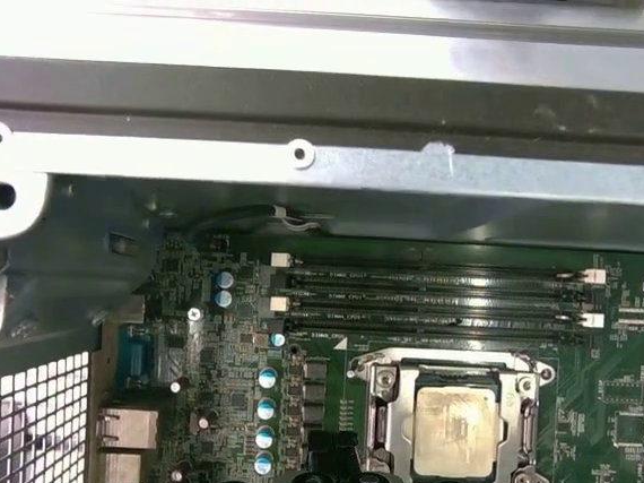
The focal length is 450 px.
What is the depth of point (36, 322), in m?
0.114
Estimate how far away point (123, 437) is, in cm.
19.1
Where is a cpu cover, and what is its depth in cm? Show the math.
Location: (394, 421)
Opposite edges: (367, 417), (536, 427)
Size in the image = sqrt((536 - 367)^2 + (427 - 417)^2) = 169 px
Physical size: about 8.3 cm
Distance from the camera = focal length * physical size / size in the image = 450 * 8.3 / 169 = 22.1 cm
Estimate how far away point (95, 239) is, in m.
0.123
